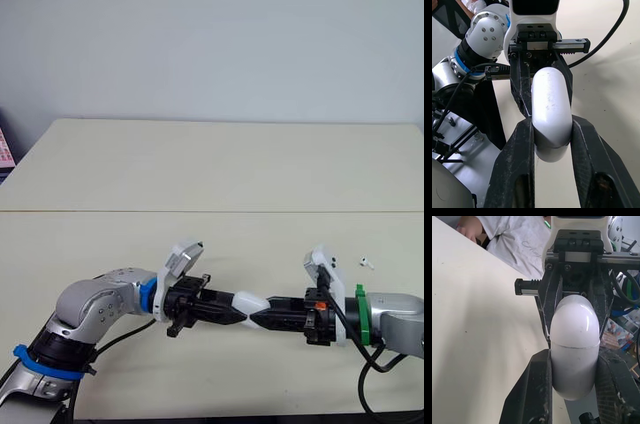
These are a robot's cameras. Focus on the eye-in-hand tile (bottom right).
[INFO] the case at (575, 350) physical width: 20 mm
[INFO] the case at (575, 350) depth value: 81 mm
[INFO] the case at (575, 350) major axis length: 46 mm
